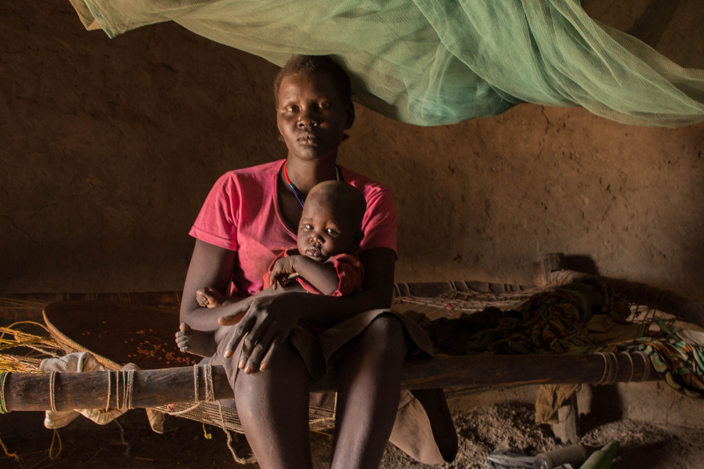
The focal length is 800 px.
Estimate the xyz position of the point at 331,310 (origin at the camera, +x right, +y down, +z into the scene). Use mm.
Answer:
(-48, 191, 2023)

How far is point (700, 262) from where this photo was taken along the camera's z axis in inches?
134

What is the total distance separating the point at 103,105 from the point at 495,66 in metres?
1.78

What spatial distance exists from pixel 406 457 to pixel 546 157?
4.99ft

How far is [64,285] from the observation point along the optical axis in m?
3.47

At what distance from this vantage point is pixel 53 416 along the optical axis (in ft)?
7.41

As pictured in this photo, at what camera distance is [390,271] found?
2208 millimetres

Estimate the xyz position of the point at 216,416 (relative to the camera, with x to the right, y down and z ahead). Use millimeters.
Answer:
(-371, 506, 2259)

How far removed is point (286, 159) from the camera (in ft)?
8.08

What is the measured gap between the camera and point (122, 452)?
11.2 feet

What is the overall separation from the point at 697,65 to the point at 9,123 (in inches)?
101

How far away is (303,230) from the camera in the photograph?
83.9 inches

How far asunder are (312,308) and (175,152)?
1877mm

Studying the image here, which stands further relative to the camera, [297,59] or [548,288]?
[548,288]

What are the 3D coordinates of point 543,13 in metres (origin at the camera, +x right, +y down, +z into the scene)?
(0.55, -0.63, 2.29)

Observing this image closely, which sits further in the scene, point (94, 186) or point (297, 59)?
point (94, 186)

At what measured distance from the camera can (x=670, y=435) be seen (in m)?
3.40

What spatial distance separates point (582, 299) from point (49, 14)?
238cm

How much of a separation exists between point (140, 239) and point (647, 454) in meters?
2.36

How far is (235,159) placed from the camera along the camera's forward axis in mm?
3742
